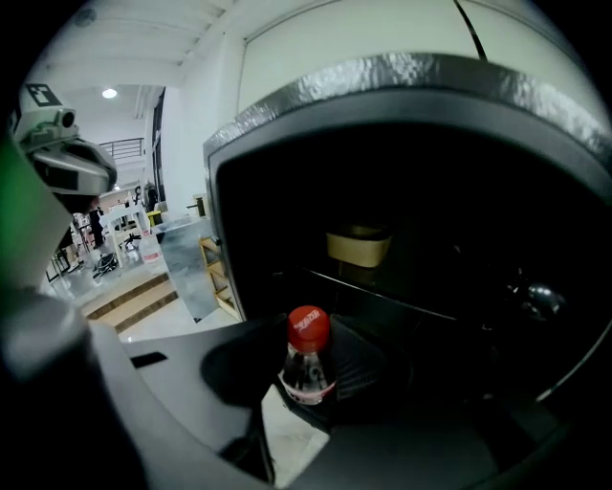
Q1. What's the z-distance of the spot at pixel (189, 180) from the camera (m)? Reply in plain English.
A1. Around 1.337m.

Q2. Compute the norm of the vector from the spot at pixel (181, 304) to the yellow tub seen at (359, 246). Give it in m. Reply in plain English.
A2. That's roughly 1.860m.

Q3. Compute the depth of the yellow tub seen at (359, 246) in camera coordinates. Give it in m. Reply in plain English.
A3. 0.216m.

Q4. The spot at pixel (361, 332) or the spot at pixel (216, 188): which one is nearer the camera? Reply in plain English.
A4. Pretty sure it's the spot at pixel (361, 332).

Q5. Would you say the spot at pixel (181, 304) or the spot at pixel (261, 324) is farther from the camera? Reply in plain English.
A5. The spot at pixel (181, 304) is farther.

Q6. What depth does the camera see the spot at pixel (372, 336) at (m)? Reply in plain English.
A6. 0.065m or so.

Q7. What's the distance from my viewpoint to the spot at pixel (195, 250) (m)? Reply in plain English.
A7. 0.970m, roughly.

